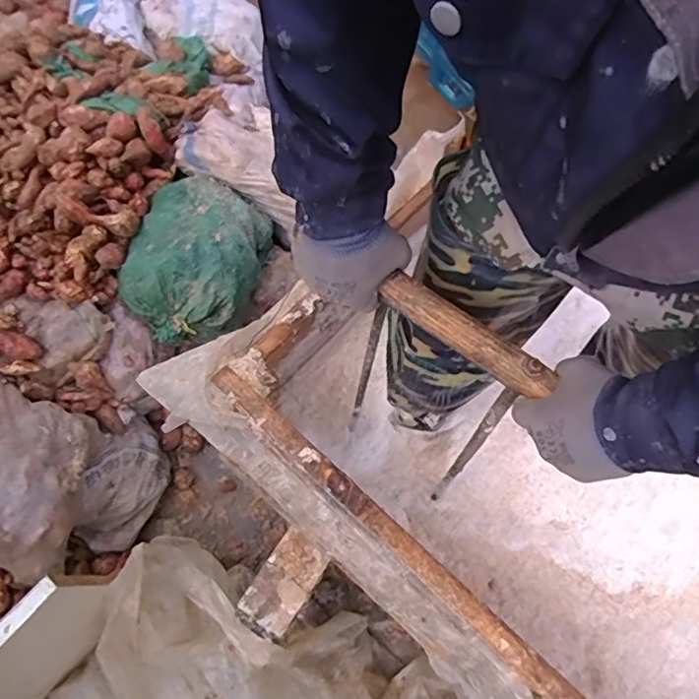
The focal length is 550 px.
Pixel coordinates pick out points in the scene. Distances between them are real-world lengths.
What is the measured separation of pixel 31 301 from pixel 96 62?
0.882 m

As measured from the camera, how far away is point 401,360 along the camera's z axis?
72.9 cm

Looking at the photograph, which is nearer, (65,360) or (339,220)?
(339,220)

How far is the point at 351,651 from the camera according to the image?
1.739 metres

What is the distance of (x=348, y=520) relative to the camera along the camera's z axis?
0.762 metres

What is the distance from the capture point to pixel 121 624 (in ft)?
5.195

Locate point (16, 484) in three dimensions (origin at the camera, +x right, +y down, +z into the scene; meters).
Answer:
(-0.969, 0.393, 1.599)

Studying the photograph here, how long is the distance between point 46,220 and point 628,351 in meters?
1.939

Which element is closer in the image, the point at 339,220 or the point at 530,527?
the point at 339,220

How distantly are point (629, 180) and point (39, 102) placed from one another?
2.266 meters

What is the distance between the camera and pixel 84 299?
1860 mm

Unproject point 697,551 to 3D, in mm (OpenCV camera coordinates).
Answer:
(631, 367, 997)

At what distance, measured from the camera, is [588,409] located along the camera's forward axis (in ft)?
1.482

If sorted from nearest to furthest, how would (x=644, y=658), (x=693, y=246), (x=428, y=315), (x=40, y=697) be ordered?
(x=693, y=246) < (x=428, y=315) < (x=644, y=658) < (x=40, y=697)

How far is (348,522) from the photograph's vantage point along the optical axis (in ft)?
2.498

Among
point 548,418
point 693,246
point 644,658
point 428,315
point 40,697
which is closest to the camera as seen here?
point 693,246

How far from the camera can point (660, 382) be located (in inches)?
16.01

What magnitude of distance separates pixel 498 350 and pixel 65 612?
1.416 m

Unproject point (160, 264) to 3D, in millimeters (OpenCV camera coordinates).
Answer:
(-608, -275, 1775)

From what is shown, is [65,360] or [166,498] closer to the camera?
[65,360]

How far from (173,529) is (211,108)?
154.3 cm

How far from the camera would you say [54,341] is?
186.7 centimetres

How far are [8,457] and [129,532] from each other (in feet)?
1.752
